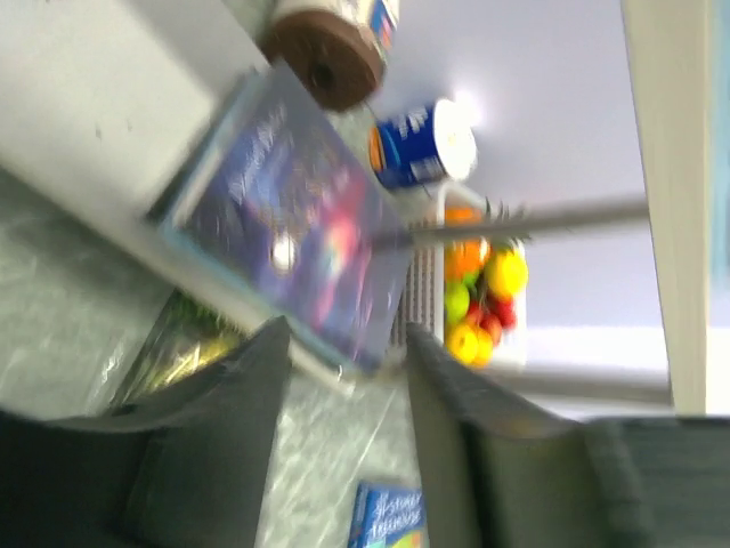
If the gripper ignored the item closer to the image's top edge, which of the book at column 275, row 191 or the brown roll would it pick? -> The book
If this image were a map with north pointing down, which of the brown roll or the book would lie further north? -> The book
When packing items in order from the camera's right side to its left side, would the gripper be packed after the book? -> No
